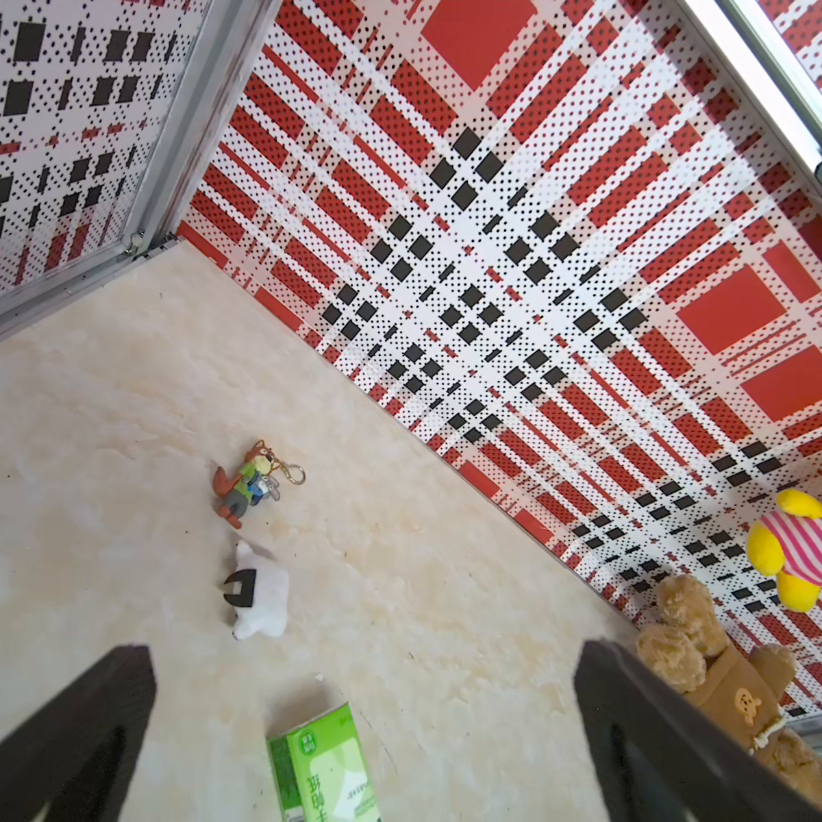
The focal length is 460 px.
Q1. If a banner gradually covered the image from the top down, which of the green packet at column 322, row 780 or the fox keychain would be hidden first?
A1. the fox keychain

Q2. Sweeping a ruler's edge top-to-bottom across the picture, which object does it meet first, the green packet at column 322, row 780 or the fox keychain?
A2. the fox keychain

